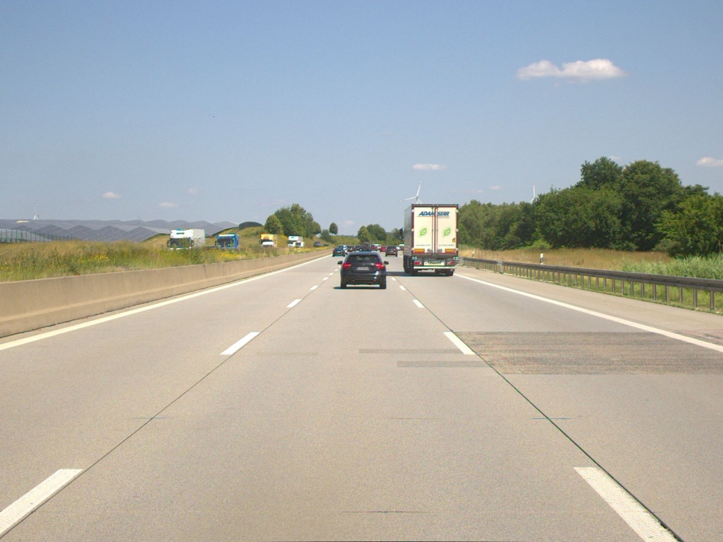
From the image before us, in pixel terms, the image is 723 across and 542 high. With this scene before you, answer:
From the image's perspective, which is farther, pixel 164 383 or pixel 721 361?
pixel 721 361

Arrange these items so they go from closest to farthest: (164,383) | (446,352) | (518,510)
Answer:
(518,510) → (164,383) → (446,352)

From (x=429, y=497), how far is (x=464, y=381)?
8286mm

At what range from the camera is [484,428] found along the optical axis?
13.2 metres

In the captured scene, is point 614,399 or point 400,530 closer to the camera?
point 400,530

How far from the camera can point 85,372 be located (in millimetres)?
18610

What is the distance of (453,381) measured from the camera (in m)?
17.7

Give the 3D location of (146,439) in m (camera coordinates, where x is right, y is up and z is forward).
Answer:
(-1.71, -1.33, 12.31)

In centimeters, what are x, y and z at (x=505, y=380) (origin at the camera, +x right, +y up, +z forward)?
(167, -127, 1798)

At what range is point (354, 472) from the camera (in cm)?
1063

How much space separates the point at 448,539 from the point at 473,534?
23cm

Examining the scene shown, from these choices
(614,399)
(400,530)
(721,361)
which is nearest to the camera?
(400,530)

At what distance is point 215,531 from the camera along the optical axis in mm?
8367

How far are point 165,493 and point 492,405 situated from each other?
5901 mm

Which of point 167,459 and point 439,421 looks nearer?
point 167,459

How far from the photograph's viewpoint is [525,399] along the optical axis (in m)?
15.7

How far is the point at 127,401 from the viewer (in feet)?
50.5

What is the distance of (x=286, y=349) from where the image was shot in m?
23.3

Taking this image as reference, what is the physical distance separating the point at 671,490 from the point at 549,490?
2.59 ft

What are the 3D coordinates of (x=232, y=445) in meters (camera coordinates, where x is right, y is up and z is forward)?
(-0.99, -1.34, 12.00)

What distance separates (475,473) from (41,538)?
11.3 ft

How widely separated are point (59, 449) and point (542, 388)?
6813 millimetres

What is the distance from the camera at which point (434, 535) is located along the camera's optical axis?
8.23 m
